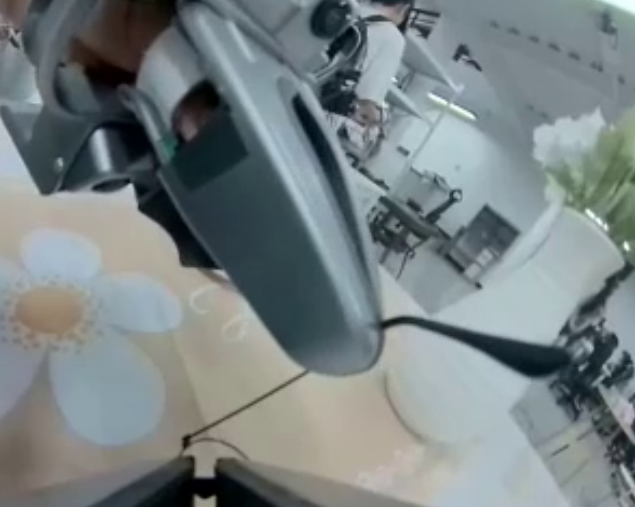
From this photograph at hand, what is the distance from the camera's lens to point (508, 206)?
501.6 cm

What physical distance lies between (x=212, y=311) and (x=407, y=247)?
3210mm

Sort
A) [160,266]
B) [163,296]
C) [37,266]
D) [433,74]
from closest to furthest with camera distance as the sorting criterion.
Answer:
[37,266]
[163,296]
[160,266]
[433,74]

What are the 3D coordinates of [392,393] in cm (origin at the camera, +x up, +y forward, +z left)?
(-11.8, 27.2, -6.8)

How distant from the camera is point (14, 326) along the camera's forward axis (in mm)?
120

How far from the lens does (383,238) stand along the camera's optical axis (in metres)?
3.265

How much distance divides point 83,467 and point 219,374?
0.333ft

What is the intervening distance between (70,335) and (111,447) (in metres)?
0.071

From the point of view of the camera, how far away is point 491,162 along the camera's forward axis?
4936mm

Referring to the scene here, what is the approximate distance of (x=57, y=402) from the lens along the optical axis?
0.109 metres

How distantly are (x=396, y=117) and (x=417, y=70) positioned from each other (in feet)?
1.881

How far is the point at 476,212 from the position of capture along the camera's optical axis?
5170 millimetres

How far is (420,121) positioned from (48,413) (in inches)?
140.24

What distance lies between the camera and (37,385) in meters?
0.108

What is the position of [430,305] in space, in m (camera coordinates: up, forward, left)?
(-0.497, 3.338, -1.151)

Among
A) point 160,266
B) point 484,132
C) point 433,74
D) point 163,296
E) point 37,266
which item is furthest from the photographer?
point 484,132

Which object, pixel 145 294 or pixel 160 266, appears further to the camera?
pixel 160 266

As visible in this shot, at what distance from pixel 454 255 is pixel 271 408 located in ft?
18.108

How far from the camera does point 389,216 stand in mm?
3235

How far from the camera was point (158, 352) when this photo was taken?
0.566ft

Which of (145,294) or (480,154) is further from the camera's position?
(480,154)

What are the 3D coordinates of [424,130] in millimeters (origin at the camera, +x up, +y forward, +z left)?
(1201, 3257, -1077)

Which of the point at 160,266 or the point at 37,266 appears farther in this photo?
the point at 160,266
